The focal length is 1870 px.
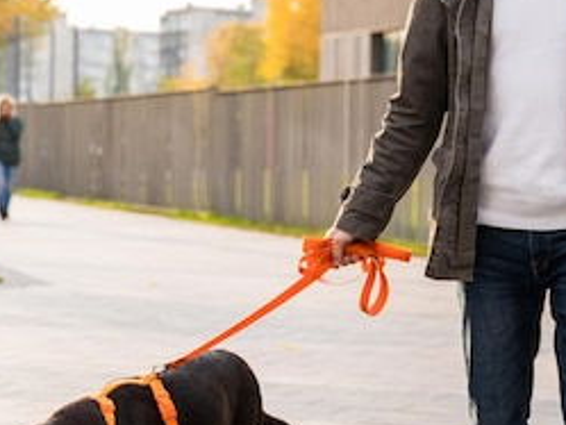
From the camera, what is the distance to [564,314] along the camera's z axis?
453 cm

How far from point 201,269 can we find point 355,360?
7354mm

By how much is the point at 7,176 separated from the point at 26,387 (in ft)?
55.5

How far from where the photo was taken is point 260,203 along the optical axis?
26.4 metres

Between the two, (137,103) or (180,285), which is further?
(137,103)

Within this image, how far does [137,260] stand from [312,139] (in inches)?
218

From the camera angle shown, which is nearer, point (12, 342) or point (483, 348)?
point (483, 348)

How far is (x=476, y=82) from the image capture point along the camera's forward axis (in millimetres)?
4549

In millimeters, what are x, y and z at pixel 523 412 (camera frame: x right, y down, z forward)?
(614, 511, 4736)

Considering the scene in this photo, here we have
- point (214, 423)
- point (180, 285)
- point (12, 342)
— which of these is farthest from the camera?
point (180, 285)

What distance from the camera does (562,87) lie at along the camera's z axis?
177 inches

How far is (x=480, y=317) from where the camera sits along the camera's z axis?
4652mm

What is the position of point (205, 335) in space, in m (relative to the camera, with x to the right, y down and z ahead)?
(-0.51, 0.81, 12.46)

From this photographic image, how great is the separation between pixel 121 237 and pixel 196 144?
241 inches

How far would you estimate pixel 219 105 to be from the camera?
92.0 ft

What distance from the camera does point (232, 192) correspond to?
2753 cm

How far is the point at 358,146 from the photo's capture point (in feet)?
75.1

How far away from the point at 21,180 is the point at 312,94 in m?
17.1

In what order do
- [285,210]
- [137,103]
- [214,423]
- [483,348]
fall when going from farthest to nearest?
[137,103] → [285,210] → [214,423] → [483,348]

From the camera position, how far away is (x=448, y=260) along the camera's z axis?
4.60 m

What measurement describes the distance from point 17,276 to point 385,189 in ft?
40.8

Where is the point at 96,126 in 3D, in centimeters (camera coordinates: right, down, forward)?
(-343, -160, 3501)

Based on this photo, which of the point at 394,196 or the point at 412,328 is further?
the point at 412,328
